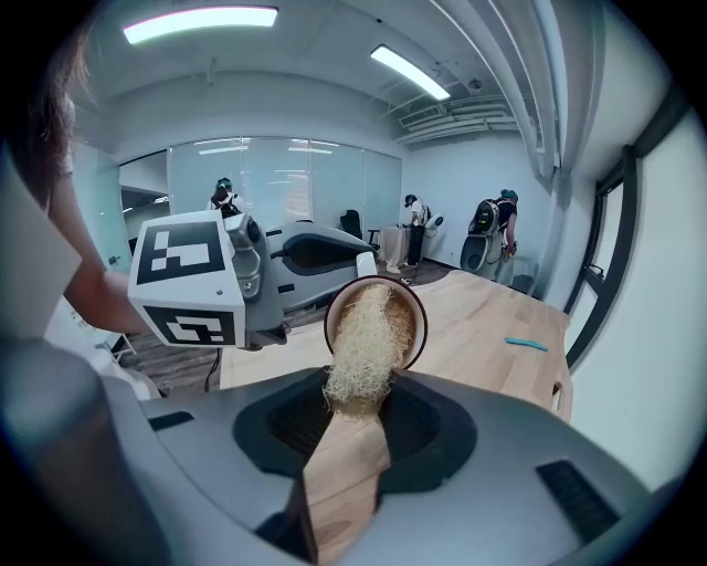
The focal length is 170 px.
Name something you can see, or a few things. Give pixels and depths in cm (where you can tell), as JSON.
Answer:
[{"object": "straw-coloured fibre scrubber", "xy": [361, 359]}, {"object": "cup", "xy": [409, 322], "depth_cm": 12.8}]

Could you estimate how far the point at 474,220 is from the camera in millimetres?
1633

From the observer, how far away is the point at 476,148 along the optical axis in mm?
2086

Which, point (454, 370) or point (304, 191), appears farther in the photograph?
point (304, 191)

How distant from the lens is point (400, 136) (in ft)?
9.619

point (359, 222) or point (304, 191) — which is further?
point (359, 222)

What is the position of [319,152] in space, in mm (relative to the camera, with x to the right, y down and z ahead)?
(-623, -2316, 2417)

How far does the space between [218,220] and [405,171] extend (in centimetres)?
440.2

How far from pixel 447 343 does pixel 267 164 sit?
10.344 ft

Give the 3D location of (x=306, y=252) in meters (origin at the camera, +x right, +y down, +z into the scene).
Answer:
(-0.050, -0.033, 0.164)

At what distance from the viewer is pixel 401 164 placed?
330.8 centimetres

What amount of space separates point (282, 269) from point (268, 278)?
0.015 meters

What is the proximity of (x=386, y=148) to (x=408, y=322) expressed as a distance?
161.60 inches

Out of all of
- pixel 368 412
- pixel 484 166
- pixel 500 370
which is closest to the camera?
pixel 368 412

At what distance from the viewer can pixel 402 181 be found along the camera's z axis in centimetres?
355.0

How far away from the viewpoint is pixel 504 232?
4.820 feet

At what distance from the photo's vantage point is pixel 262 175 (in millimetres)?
2154

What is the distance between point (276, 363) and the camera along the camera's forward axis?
0.405 meters
